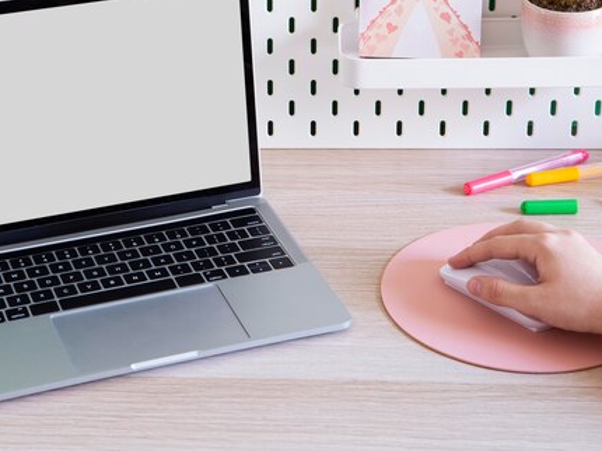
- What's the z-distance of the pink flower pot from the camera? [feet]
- 5.0 ft
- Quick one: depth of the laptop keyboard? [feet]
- 4.7 ft
